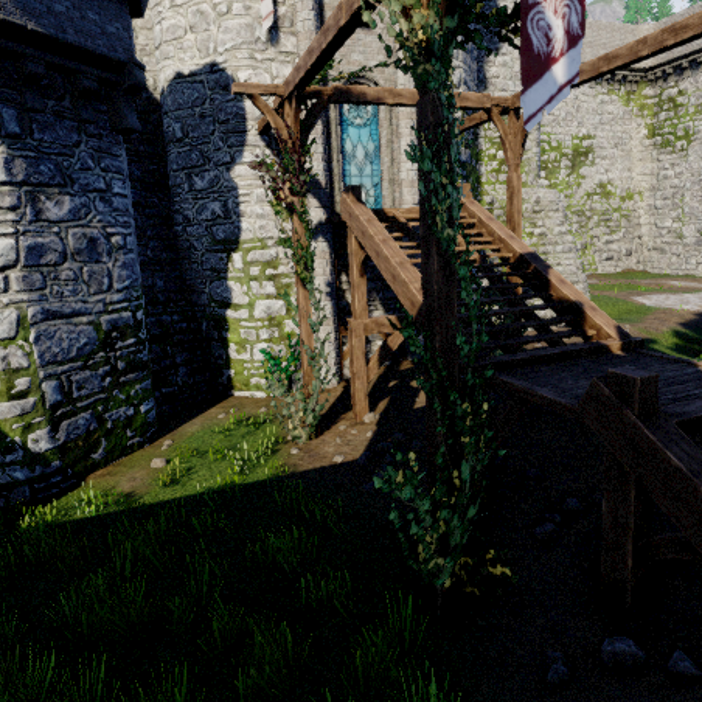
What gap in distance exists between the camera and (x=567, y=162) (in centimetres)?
3097

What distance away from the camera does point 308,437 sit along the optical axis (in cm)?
1155

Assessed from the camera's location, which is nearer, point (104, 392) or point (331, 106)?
point (104, 392)

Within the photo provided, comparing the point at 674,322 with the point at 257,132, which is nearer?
the point at 257,132

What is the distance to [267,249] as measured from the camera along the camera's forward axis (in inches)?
559

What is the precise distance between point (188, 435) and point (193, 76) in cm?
989

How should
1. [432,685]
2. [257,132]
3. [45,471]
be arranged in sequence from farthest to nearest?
[257,132] → [45,471] → [432,685]

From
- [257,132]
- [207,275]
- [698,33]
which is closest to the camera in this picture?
[698,33]

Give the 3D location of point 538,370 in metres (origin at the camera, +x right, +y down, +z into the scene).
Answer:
(2.84, 0.28, 7.55)

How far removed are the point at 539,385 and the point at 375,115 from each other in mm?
11098

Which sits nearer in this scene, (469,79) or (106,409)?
(106,409)

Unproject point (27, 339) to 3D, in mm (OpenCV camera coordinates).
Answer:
(-5977, -238, 9231)

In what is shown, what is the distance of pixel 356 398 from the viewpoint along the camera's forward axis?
40.5 feet

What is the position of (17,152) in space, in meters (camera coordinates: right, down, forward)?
(-5.99, -3.57, 8.78)

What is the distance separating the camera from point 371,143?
14795mm

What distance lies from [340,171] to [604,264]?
2456 centimetres

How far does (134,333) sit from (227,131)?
629 cm

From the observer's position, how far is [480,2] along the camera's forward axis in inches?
196

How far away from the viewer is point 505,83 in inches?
765

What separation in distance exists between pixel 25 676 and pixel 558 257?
20.6 metres

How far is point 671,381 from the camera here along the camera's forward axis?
6.68 metres

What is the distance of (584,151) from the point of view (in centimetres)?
3125

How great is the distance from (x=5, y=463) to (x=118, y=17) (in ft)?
29.7
